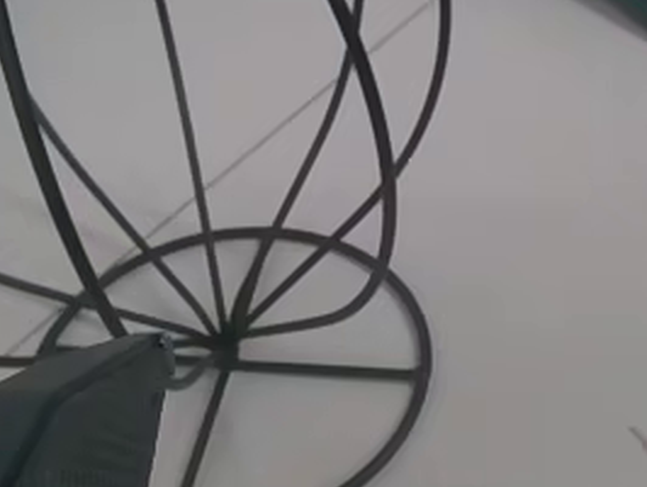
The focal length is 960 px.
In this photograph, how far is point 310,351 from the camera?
293 millimetres

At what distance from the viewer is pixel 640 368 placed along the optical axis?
27.2 centimetres

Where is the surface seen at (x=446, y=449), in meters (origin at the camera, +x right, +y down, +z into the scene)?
(0.034, 0.057, 0.261)

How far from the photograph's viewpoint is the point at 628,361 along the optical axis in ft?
0.90

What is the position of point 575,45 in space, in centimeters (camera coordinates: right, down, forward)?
(10.9, -8.6, 41.1)

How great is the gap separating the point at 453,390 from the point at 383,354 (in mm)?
25

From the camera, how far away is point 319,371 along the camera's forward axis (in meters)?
0.28

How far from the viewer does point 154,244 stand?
0.34 m

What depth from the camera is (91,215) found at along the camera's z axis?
353mm

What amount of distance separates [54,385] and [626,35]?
0.38m

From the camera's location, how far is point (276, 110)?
15.34 inches

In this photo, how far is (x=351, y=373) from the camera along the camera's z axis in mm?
283

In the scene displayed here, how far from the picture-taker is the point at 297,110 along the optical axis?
0.39m

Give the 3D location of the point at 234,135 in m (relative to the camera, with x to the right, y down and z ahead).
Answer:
(-0.033, -0.041, 0.380)
